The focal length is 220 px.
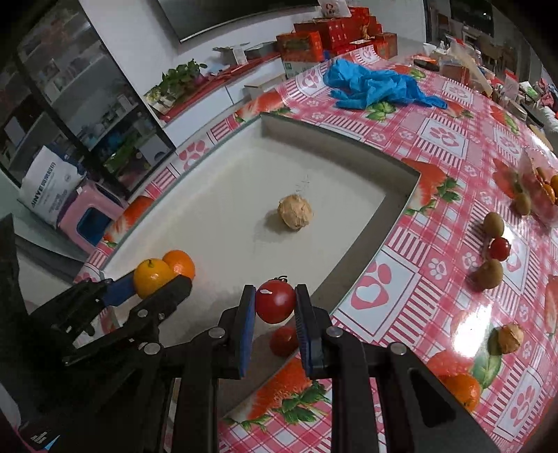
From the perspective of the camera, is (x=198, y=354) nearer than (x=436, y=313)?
Yes

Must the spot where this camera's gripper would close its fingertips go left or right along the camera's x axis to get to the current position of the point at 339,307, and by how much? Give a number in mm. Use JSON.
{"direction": "right", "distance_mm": 50}

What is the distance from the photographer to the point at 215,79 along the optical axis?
48.82 inches

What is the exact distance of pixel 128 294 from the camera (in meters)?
0.14

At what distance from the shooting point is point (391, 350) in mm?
63

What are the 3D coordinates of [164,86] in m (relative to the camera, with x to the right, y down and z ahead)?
(-0.776, -1.079, 1.090)

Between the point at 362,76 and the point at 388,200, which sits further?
the point at 362,76

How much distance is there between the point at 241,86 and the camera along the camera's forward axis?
132.5cm

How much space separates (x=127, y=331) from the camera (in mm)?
88

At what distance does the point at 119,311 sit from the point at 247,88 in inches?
65.76

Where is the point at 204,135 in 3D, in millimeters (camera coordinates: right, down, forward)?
(-90, -137, 249)

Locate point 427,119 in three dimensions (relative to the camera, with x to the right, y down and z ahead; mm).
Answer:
(232, -180, 225)

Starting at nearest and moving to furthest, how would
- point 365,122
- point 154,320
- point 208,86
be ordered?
point 154,320
point 365,122
point 208,86

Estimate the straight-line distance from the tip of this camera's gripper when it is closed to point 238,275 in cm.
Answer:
6.4

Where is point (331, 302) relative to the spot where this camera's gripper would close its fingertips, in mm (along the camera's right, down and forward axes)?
(43, 12, 25)

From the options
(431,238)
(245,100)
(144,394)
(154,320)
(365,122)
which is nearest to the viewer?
(144,394)

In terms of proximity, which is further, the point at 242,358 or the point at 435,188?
the point at 435,188

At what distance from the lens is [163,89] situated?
3.611 ft

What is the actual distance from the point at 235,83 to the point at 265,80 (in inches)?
9.20

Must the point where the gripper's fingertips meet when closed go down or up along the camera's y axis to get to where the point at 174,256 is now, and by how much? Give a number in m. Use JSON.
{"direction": "up", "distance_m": 0.021}

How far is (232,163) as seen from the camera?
258 mm

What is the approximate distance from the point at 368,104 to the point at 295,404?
36.9cm

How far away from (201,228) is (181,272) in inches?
2.59

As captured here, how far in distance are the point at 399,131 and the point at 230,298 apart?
286 mm

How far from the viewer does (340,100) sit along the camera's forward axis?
0.27 meters

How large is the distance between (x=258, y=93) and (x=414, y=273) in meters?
1.64

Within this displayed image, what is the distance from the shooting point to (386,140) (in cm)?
22.2
